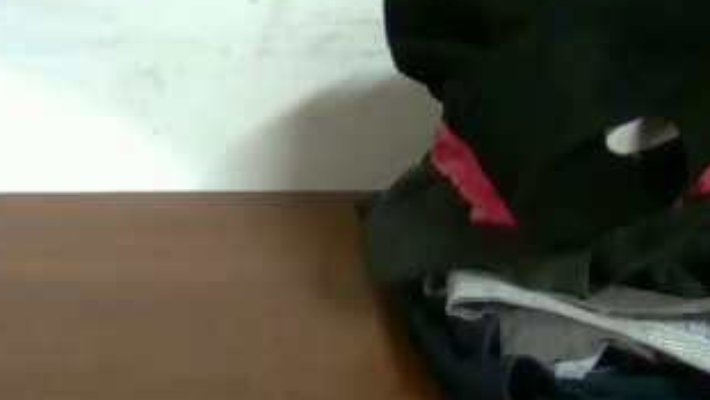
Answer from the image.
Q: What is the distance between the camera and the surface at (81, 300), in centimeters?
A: about 45.1 cm
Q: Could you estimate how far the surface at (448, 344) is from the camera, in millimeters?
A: about 382 mm
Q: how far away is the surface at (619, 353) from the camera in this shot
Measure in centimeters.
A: about 37.4 cm
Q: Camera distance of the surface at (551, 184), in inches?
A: about 13.6 in
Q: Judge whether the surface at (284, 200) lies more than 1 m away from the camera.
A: no
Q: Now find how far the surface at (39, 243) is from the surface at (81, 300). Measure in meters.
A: about 0.093 m
